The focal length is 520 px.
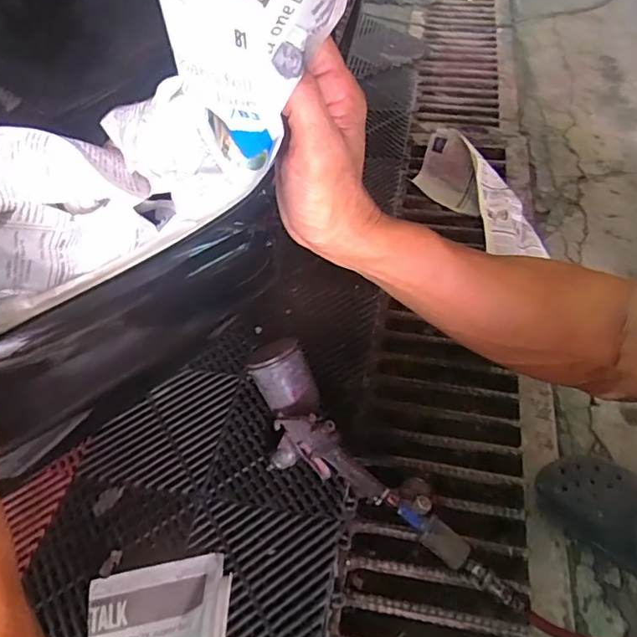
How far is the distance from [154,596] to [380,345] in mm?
475

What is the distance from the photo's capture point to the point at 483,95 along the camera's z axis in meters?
1.343

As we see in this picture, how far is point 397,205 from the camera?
3.587 ft

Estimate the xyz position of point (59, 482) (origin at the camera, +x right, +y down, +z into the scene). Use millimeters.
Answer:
(-375, 238, 785)

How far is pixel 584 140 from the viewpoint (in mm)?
1171

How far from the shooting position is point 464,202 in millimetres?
1071

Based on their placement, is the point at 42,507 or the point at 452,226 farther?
the point at 452,226

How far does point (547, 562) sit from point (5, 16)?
0.796m

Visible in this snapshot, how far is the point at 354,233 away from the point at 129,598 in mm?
578

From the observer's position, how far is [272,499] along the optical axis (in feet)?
2.417

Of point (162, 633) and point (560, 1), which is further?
point (560, 1)

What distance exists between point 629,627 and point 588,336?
469 mm

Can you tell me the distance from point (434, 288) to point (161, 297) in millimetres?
274

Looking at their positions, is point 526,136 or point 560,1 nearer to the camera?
point 526,136

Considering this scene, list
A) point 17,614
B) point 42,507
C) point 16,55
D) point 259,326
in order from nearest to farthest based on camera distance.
point 17,614 → point 16,55 → point 42,507 → point 259,326

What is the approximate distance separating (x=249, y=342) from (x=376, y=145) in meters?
0.587

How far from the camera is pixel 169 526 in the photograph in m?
0.730

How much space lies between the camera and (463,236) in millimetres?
1054

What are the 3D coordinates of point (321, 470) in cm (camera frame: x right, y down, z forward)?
(0.5, 20.5, 71.6)

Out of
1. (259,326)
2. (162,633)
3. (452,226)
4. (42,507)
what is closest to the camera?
(162,633)

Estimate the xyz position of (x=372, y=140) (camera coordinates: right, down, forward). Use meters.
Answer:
(0.126, -0.419, 1.208)

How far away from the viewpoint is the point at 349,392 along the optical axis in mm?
826

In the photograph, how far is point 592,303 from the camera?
363 millimetres
